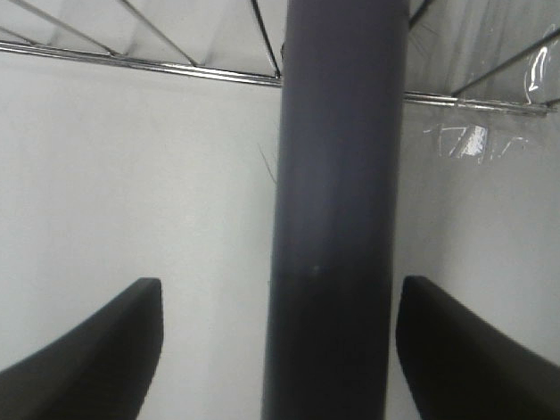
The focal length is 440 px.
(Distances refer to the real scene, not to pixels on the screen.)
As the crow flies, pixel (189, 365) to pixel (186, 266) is 51 mm.
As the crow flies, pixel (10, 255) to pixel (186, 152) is 105 mm.
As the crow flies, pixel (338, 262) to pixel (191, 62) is 140 mm.
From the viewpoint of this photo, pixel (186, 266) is 218 mm away.
